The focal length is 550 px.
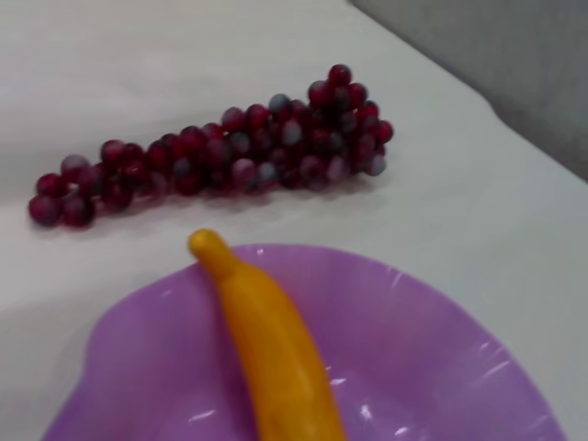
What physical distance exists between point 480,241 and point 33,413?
31.6cm

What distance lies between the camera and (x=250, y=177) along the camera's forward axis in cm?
36.9

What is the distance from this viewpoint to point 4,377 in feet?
0.853

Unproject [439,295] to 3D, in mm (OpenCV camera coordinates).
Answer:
(72, 38, 287)

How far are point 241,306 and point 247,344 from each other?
1.7 centimetres

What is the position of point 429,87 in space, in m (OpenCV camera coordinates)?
(0.137, -0.142, 0.593)

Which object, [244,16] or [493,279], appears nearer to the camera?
[493,279]

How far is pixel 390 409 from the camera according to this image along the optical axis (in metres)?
0.288

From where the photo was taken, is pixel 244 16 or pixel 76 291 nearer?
pixel 76 291

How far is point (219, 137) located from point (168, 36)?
21.5cm

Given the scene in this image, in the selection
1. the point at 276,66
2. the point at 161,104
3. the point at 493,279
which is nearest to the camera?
the point at 493,279

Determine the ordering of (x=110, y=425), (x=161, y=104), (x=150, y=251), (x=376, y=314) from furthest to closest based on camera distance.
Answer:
(x=161, y=104) → (x=150, y=251) → (x=376, y=314) → (x=110, y=425)

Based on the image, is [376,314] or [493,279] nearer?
[376,314]

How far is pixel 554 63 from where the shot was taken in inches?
21.75

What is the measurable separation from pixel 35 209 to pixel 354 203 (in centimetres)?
21.6

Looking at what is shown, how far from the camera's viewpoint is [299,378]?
0.797ft

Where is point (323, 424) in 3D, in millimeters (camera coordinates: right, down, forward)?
(10, 85, 235)

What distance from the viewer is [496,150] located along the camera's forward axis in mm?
532

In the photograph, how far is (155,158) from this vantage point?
35.8cm

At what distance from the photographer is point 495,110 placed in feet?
2.004

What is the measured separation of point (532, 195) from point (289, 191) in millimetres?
223

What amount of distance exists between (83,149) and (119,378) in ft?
0.678

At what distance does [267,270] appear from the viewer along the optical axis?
280 mm
